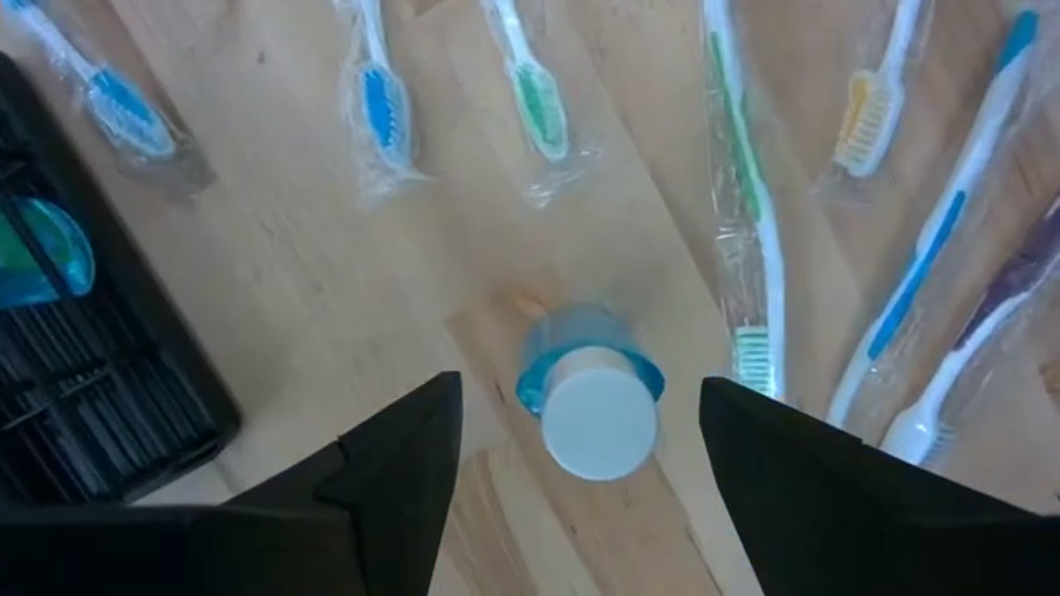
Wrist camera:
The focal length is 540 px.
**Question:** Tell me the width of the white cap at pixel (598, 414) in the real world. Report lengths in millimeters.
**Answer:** about 24 mm

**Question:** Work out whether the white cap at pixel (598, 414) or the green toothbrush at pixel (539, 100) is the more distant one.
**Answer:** the green toothbrush

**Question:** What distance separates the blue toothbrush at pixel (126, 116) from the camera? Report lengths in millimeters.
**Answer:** about 176 mm

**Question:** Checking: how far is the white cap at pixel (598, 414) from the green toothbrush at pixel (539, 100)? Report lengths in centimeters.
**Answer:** about 12 cm

